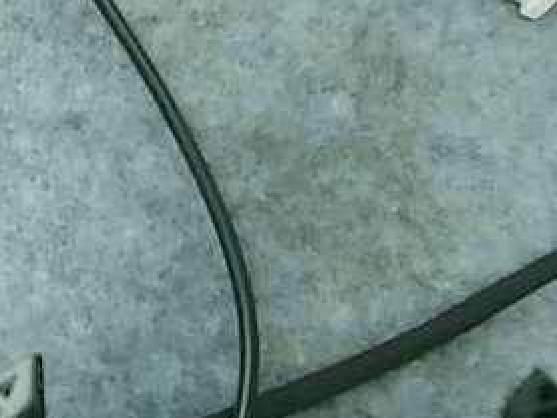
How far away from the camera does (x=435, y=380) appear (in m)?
0.185

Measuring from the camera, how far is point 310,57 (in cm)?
20.3

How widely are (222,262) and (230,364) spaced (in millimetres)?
21

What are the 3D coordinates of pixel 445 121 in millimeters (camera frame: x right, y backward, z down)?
(36, -207, -19)

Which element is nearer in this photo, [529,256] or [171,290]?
[171,290]

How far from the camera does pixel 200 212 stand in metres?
0.183

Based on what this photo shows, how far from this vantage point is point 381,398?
0.591 feet

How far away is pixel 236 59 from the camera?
0.650 ft

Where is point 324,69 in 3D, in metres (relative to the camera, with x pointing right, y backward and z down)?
(0.010, -0.203, -0.031)

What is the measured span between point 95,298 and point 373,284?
56 mm

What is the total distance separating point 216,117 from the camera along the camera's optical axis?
0.629 ft

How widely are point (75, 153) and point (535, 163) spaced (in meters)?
0.101

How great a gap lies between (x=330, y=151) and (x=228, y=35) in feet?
0.112

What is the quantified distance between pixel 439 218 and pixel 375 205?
0.014 meters

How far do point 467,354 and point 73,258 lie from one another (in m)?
0.081

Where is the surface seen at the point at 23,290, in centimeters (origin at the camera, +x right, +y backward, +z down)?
(-4.8, -16.7, 1.5)

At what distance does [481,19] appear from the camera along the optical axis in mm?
220

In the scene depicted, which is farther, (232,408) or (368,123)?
(368,123)

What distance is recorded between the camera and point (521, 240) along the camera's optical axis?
0.662ft

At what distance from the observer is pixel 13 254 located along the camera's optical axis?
0.555 ft
